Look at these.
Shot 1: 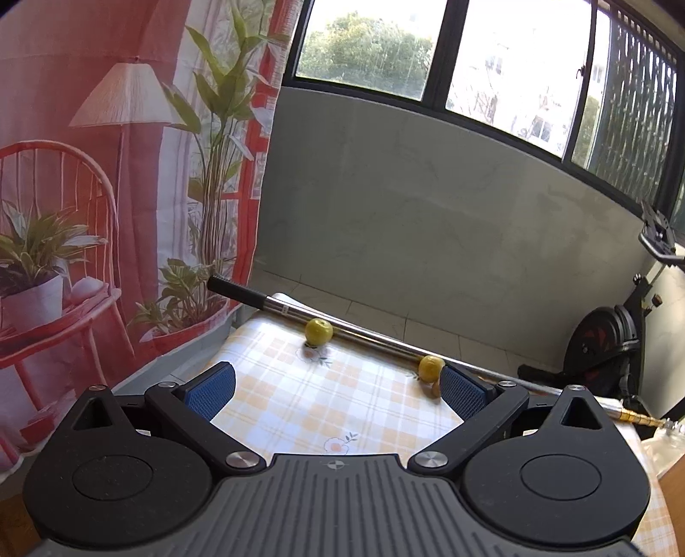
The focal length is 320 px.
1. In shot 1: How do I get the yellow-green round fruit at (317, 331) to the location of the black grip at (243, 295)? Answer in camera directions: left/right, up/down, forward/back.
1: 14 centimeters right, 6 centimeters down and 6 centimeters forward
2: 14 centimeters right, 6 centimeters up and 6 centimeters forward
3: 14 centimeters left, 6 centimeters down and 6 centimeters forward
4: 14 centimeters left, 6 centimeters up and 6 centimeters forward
4
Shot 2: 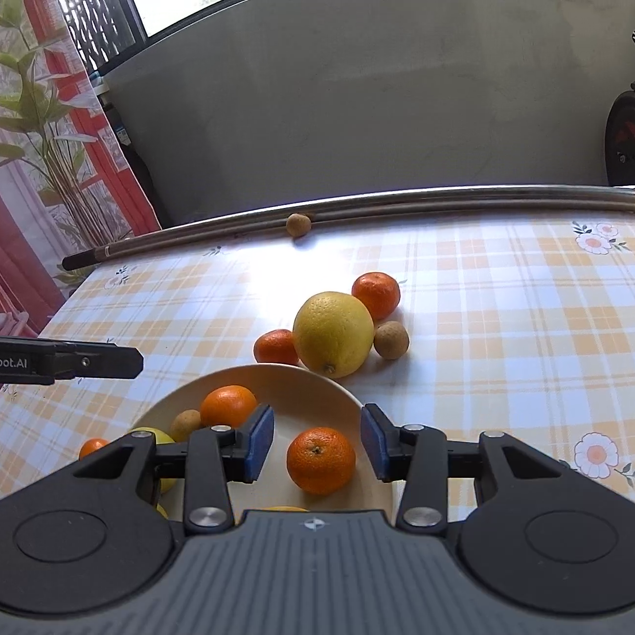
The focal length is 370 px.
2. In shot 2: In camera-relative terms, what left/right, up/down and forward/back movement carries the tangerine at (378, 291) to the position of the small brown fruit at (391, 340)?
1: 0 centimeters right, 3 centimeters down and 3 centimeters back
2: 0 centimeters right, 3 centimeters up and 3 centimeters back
1
